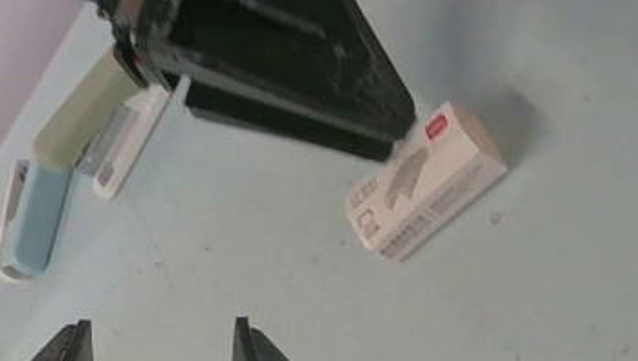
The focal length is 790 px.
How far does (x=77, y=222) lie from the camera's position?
0.535m

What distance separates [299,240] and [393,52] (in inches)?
3.58

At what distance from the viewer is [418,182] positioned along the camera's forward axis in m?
0.287

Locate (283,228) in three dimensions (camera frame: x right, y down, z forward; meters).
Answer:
(-0.017, 0.022, 0.364)

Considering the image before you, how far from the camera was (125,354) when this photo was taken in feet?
1.386

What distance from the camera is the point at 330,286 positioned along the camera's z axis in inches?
12.85

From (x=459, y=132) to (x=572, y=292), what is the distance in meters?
0.065

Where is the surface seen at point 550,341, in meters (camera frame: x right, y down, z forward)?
(0.067, 0.049, 0.248)

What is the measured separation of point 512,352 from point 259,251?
14.5 centimetres

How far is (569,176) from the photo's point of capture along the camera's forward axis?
0.270 meters

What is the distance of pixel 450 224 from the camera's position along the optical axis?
0.971 ft

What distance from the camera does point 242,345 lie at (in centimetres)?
12.9

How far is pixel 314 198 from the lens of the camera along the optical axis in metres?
0.357

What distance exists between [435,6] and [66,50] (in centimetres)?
44.0

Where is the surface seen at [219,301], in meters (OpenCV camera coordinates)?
(-0.049, 0.059, 0.379)

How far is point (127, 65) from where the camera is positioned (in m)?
0.264

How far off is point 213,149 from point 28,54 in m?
0.444

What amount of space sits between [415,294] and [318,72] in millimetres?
92
